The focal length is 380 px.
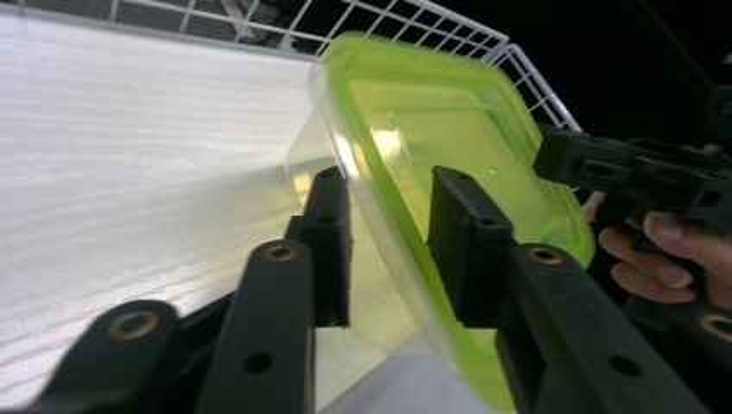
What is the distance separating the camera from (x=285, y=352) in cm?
5.3

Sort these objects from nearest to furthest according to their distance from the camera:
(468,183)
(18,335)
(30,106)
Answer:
(468,183) → (18,335) → (30,106)

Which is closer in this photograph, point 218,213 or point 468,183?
point 468,183

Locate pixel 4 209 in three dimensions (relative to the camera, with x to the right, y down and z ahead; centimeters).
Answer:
(-21.9, 0.1, 22.5)

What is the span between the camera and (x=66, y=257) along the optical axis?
0.761 feet

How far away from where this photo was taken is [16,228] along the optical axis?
22.4 cm

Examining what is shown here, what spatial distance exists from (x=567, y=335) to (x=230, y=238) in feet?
0.889

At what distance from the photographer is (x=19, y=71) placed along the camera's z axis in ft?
0.830

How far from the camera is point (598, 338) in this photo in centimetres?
5.6

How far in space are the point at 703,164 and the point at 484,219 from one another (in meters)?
0.196

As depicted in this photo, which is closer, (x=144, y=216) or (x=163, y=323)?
(x=163, y=323)

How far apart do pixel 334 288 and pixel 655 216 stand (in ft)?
0.673

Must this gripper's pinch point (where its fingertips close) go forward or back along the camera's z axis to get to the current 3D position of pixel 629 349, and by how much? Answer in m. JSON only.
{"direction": "back", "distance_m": 0.053}

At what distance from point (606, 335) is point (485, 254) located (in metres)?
0.032

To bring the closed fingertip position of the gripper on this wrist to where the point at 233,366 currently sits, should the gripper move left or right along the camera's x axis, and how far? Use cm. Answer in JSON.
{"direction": "left", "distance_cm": 2.3}

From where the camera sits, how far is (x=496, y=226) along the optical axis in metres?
0.085

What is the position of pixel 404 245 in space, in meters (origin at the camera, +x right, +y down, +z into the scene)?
(0.013, 0.013, 0.130)

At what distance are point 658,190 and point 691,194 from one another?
1.3cm

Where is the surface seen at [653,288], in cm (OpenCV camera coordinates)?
(17.2, 4.9, 22.3)

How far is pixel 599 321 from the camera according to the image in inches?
2.37

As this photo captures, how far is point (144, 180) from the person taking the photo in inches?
10.73

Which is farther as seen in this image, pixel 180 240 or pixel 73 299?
pixel 180 240

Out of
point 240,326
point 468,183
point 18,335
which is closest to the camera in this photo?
point 240,326

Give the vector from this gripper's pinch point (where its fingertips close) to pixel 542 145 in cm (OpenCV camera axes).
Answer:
(10.5, -3.3, 12.3)

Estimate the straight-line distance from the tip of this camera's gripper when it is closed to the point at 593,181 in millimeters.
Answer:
172

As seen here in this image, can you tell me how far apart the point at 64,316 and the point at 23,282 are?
0.098ft

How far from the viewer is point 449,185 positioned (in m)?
0.109
